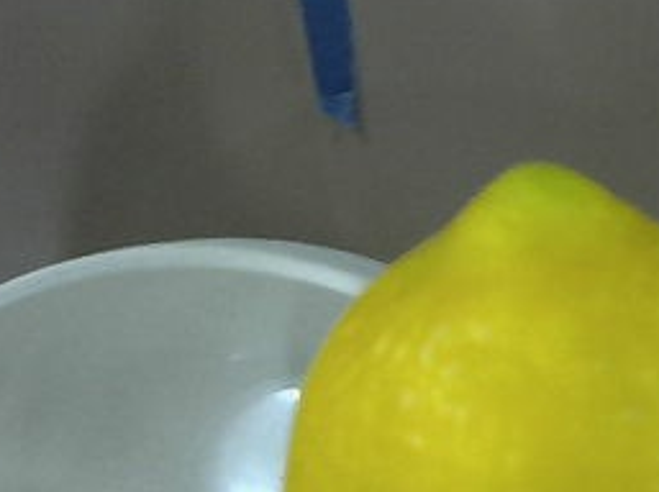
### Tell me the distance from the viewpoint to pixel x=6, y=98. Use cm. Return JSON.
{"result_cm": 26.1}

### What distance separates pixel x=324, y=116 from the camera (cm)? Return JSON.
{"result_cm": 24.8}

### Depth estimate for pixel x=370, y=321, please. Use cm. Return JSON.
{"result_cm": 13.4}

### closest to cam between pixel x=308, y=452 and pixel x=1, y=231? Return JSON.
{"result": "pixel x=308, y=452"}

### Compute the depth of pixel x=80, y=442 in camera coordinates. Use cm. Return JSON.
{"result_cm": 25.7}

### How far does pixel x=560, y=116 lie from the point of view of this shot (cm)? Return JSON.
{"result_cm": 23.7}

